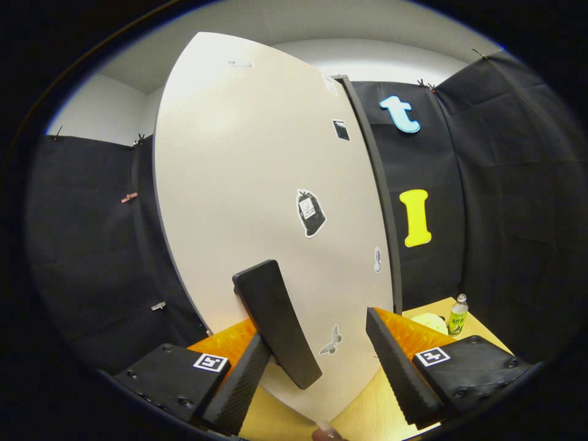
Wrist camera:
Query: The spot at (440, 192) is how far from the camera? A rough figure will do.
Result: 81 cm.
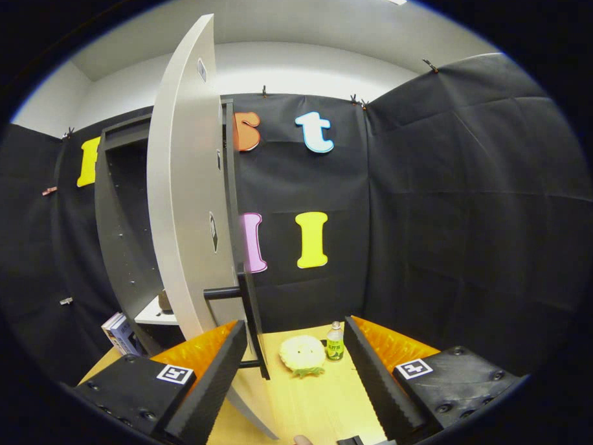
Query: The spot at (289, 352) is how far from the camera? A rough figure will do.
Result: 61 cm.
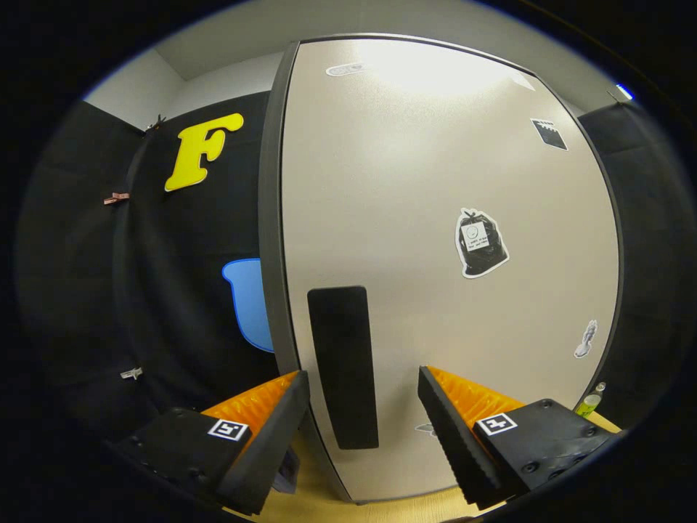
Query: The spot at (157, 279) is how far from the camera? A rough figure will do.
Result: 57 cm.
